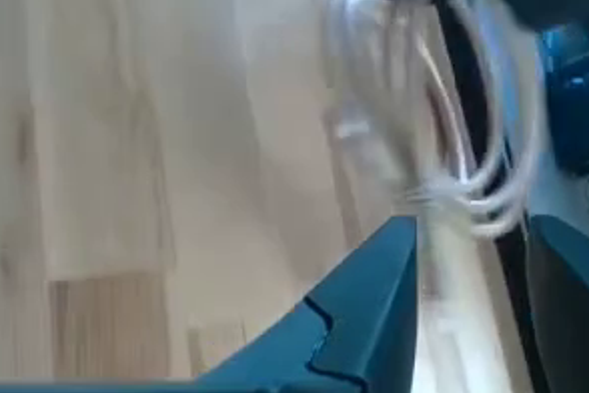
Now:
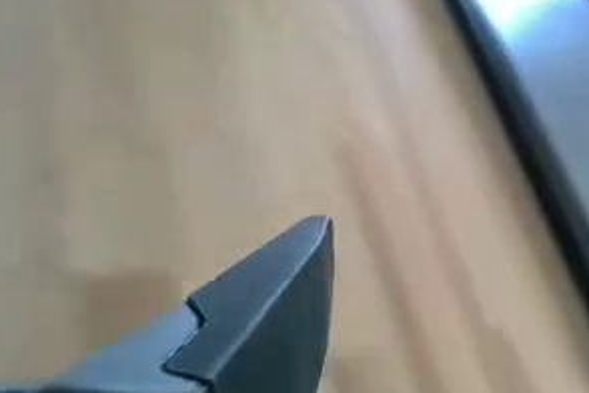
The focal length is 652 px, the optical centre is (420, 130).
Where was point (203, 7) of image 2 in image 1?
out of view
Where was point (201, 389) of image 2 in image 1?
on the gripper
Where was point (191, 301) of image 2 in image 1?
on the gripper
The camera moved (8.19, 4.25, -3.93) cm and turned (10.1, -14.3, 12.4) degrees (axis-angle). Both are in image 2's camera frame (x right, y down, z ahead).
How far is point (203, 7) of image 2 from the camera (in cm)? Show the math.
In image 1: out of view, so can't triangulate
Depth by eye: about 35.9 cm
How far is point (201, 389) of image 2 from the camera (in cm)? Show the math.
In image 1: it moves with the camera, so can't triangulate
Depth by eye: about 5.5 cm
